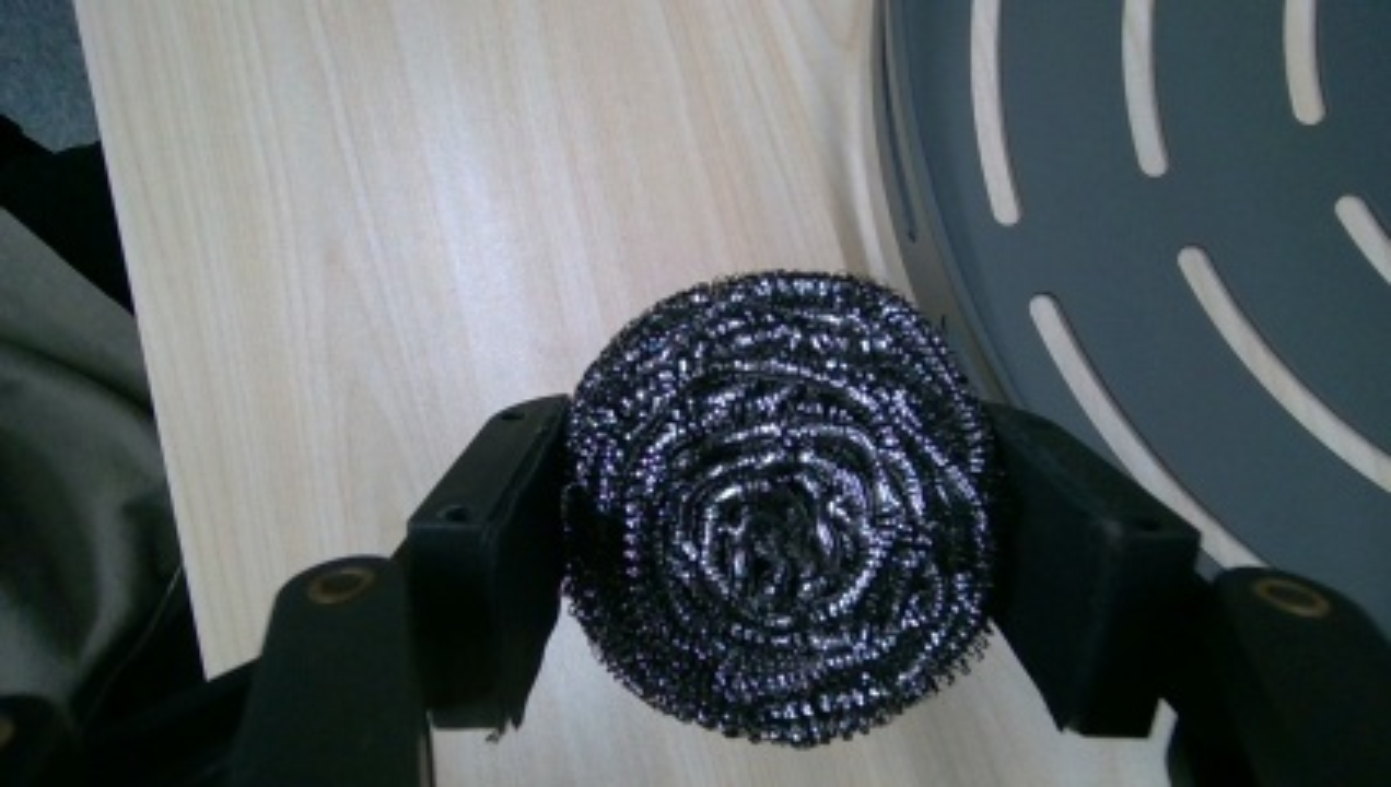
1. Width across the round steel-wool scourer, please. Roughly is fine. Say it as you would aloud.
Four centimetres
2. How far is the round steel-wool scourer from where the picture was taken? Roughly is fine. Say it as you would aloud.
Seven centimetres
